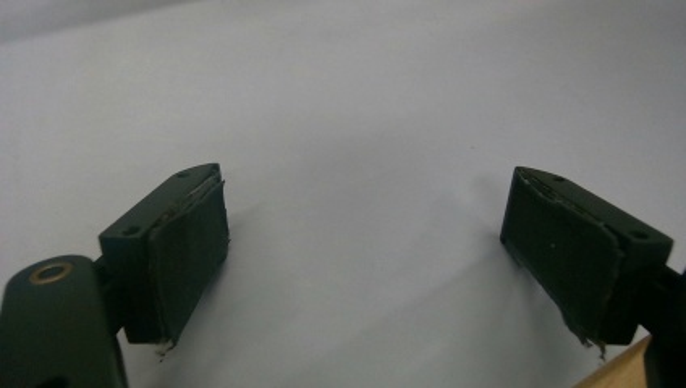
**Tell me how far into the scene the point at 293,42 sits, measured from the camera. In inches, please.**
6.2

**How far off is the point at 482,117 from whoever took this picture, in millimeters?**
135

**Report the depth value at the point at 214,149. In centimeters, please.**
12.3

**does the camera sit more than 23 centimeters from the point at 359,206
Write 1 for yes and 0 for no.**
0

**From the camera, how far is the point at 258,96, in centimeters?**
13.8

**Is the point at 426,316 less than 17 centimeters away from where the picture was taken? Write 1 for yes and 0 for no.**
1

